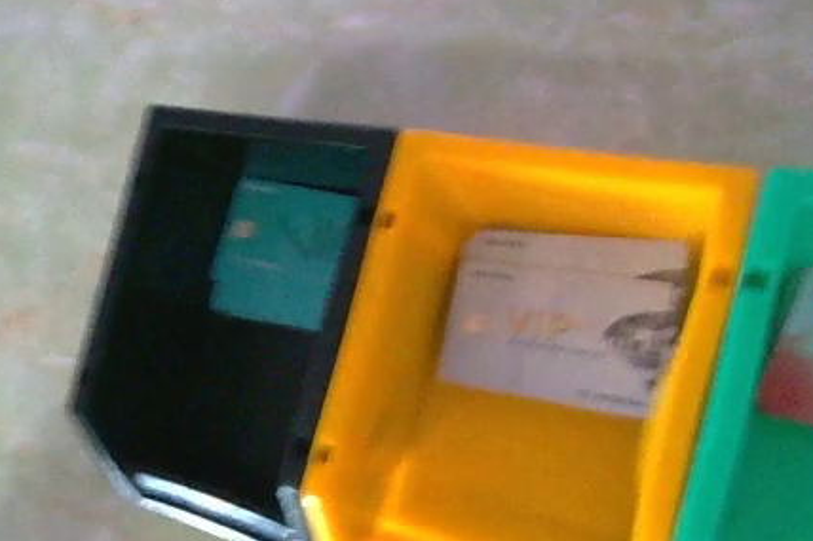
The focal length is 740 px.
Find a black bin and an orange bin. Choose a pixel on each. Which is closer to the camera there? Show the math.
Black bin: pixel (143, 397), depth ≈ 35.5 cm
Orange bin: pixel (475, 530), depth ≈ 31.5 cm
Compare the depths: 31.5 < 35.5
Answer: orange bin
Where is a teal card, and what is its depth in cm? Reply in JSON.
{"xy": [282, 255], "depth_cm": 36.3}
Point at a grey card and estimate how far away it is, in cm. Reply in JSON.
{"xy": [570, 325], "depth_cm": 30.1}
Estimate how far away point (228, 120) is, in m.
0.305
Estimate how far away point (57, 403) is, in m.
0.431
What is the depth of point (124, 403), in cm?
34.5
